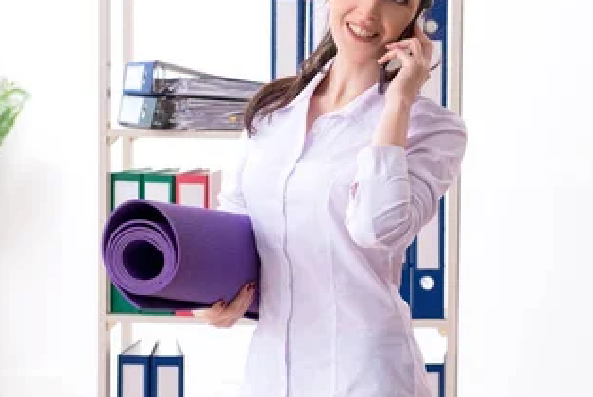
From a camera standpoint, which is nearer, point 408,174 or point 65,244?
point 408,174

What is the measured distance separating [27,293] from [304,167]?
4375 millimetres

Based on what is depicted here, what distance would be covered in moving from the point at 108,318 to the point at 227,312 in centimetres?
141

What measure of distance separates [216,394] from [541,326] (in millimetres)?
1423

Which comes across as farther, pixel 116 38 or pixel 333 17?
pixel 116 38

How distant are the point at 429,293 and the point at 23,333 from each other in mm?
3335

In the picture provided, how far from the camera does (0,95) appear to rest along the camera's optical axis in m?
6.31

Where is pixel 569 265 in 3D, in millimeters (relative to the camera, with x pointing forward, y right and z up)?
(6385, 1147, -282)

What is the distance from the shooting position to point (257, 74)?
257 inches

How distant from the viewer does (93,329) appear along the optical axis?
22.0 ft

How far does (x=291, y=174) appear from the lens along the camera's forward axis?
2.51 meters

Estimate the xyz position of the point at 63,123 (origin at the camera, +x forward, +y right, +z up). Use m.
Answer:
(6.65, -1.00, 0.32)

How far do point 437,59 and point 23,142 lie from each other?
11.0 ft

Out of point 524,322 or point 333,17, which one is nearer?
point 333,17

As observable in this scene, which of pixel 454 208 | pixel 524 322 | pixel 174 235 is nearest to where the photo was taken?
pixel 174 235

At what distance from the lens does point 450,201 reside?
3735 millimetres

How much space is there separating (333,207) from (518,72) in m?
4.05

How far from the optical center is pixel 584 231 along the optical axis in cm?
637

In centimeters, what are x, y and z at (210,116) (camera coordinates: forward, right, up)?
(376, -21, 20)

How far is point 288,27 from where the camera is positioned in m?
3.77

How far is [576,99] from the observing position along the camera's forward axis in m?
6.35

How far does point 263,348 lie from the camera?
253 cm

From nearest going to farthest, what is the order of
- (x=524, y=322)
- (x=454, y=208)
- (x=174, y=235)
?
1. (x=174, y=235)
2. (x=454, y=208)
3. (x=524, y=322)
